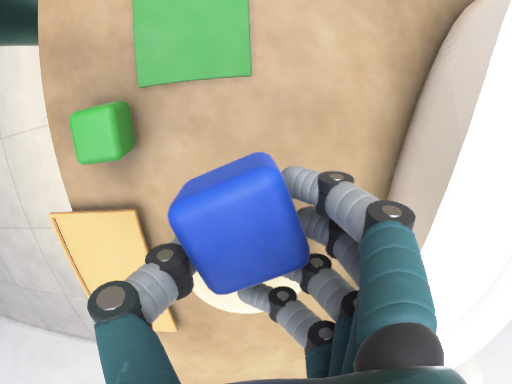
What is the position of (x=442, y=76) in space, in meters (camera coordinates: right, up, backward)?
(0.179, 0.111, -0.190)

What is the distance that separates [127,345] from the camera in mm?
68

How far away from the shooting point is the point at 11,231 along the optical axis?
125.2 cm

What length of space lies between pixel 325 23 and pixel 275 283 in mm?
286

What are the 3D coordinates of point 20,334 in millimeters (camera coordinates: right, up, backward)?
(-2374, -1436, -1598)

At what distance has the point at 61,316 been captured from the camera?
64.00 inches

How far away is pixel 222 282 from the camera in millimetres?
111

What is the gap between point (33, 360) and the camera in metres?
1.397

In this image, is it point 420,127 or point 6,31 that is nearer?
point 420,127

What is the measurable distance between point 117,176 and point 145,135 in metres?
0.059

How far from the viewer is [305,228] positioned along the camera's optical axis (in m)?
0.129

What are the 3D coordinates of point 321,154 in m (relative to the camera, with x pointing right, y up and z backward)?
(0.067, 0.039, -0.262)

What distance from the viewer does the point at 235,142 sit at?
9.96 inches

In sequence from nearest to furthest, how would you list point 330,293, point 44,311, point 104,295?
point 104,295, point 330,293, point 44,311

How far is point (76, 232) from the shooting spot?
270 mm

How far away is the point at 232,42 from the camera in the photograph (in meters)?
0.209

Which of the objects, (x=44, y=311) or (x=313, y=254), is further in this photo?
(x=44, y=311)

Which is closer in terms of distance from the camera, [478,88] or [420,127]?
[478,88]

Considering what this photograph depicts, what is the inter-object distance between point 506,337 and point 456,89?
1.577 metres

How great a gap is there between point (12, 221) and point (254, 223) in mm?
1991

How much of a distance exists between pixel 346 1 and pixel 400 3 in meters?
0.064

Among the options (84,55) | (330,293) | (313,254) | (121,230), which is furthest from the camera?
(121,230)

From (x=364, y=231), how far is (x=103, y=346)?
9.8cm
